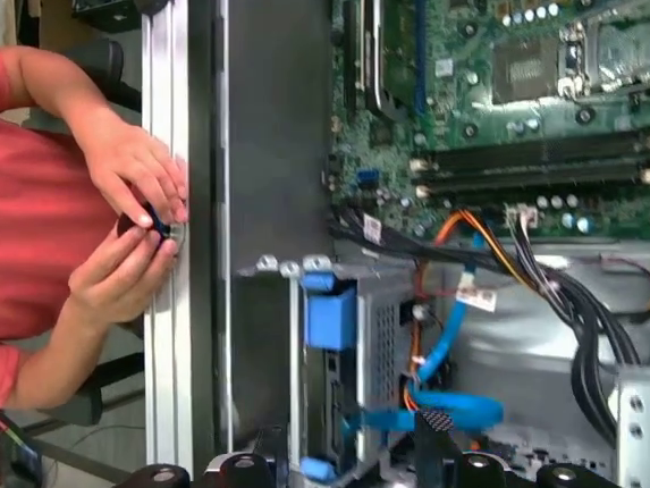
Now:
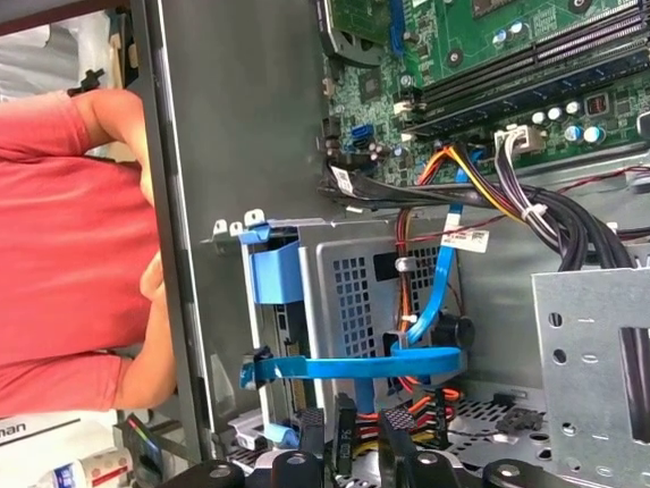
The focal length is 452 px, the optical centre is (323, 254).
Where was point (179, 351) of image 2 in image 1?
[202, 378]
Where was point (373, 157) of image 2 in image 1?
[379, 202]
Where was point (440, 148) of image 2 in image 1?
[453, 209]
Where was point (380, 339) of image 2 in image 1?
[397, 380]
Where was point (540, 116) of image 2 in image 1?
[544, 201]
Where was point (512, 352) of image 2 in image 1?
[482, 390]
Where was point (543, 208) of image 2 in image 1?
[557, 286]
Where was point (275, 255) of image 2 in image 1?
[337, 304]
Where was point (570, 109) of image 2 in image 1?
[571, 203]
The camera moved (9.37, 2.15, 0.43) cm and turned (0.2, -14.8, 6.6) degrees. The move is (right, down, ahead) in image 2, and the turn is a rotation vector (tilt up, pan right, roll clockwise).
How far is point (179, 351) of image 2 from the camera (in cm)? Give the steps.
Same point in image 1: (202, 378)
Lens distortion: small
Corrected for the turn = (202, 378) rotated by (-0.2, 14.8, -6.6) degrees = (336, 382)
Disparity in x = 336 - 179 = 157 px
Pixels from centre = 336 - 323 = 13 px
Depth = (focal length × move right - pixels from centre × move ahead) / disparity = (452 × 9.37 - 13 × 0.43) / 157 = (4235.24 - 5.59) / 157 = 4229.65 / 157 = 26.9 cm
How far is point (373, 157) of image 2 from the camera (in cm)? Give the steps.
Same point in image 1: (379, 202)
Lens distortion: small
Corrected for the turn = (379, 202) rotated by (-0.2, 14.8, -6.6) degrees = (497, 187)
Disparity in x = 497 - 373 = 124 px
Pixels from centre = 497 - 323 = 174 px
Depth = (focal length × move right - pixels from centre × move ahead) / disparity = (452 × 9.37 - 174 × 0.43) / 124 = (4235.24 - 74.82) / 124 = 4160.42 / 124 = 33.6 cm
